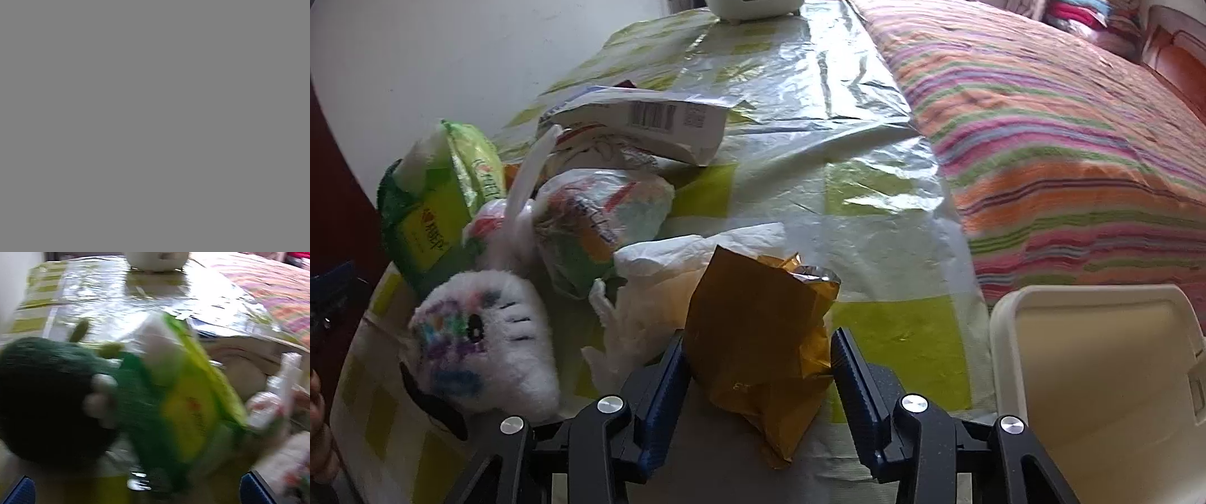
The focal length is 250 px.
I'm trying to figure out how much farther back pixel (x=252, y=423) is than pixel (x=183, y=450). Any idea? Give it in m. about 0.026m
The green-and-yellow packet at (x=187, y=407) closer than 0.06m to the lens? no
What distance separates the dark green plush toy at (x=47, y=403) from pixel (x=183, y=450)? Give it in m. about 0.089m
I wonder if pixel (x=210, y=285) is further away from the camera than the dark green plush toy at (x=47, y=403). yes
